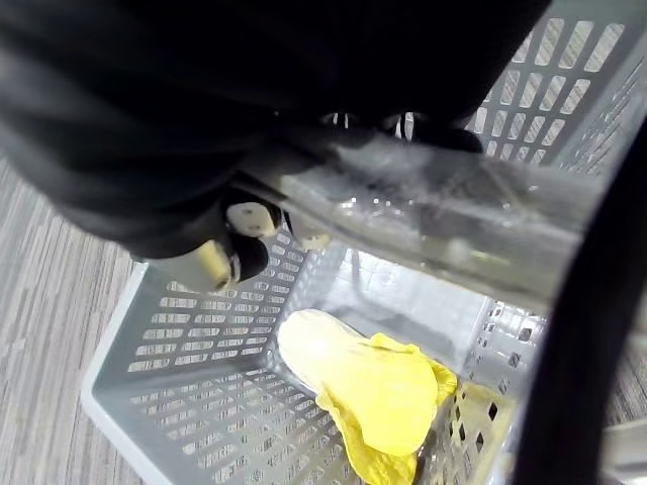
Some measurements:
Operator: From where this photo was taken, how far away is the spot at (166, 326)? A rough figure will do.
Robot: Estimated at 25 centimeters.
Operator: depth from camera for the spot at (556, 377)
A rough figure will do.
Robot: It's about 5 centimeters away.
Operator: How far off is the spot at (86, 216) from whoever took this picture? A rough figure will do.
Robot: The spot at (86, 216) sits about 7 centimeters away.
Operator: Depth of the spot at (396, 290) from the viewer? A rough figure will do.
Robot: Around 34 centimeters.
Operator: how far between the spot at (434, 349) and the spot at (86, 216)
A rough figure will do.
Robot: Looks like 31 centimeters.
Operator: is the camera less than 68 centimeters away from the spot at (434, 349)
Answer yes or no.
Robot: yes
